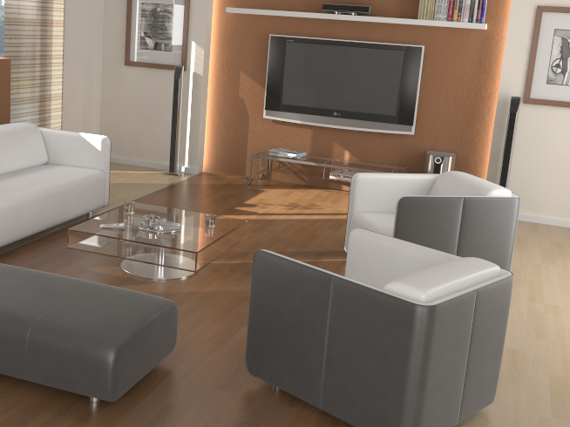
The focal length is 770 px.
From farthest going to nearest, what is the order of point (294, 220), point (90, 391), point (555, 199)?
point (555, 199) > point (294, 220) > point (90, 391)

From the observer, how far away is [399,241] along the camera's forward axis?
12.7 feet

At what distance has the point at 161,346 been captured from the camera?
11.9ft

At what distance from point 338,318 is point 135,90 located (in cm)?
580

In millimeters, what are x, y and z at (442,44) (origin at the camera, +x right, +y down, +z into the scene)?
(1539, -1665, 7655)

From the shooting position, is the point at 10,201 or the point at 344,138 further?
the point at 344,138

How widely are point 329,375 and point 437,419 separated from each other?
471 mm

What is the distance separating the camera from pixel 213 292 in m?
4.84

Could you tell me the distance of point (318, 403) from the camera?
340 centimetres

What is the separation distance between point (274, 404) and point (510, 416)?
107cm

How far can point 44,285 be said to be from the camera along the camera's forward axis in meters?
3.69

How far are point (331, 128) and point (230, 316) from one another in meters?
4.05

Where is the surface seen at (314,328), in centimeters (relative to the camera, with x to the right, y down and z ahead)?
(12, 49, 335)

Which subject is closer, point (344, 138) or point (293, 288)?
point (293, 288)

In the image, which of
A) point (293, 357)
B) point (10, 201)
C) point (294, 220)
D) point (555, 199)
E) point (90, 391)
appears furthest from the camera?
point (555, 199)

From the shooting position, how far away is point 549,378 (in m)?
4.07

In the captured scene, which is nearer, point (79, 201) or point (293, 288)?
point (293, 288)

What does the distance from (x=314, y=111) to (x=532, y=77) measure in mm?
2144

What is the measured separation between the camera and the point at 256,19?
26.7 ft

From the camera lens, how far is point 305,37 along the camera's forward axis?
7.94m

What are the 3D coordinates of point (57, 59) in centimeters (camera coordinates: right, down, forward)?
(-229, -155, 761)

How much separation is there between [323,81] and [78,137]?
2771mm

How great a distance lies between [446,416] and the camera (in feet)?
10.8
